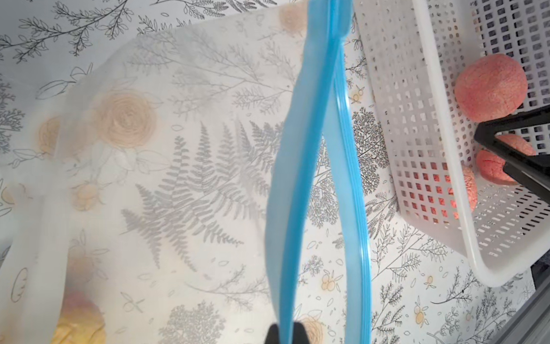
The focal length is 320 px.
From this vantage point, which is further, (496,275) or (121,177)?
(496,275)

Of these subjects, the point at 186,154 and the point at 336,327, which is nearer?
the point at 186,154

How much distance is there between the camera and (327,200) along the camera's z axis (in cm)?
32.1

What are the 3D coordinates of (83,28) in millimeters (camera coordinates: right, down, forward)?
(-134, -95, 225)

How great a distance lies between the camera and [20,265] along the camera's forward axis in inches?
8.12

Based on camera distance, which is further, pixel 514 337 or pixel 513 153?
pixel 514 337

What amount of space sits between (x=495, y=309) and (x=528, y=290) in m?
0.091

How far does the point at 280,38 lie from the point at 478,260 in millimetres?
245

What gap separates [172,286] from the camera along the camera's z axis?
25.3cm

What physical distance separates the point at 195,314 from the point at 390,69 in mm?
265

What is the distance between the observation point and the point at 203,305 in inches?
10.39

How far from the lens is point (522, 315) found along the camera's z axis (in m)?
0.484

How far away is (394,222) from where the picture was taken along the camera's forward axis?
36.3 cm

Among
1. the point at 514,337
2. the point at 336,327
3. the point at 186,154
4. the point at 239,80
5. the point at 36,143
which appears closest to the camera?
the point at 36,143

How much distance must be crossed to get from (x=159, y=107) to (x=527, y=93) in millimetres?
438

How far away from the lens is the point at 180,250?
0.256 meters

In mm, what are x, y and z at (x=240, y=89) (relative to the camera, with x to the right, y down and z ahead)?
(-30, -68, 280)

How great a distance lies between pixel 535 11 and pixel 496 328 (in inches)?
15.15

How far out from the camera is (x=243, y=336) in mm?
279

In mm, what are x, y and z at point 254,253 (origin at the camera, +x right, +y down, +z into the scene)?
(-17, 65, 283)

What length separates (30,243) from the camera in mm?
212

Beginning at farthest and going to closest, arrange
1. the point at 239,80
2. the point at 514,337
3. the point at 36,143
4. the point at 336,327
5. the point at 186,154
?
the point at 514,337
the point at 336,327
the point at 239,80
the point at 186,154
the point at 36,143

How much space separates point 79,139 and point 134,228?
0.069 metres
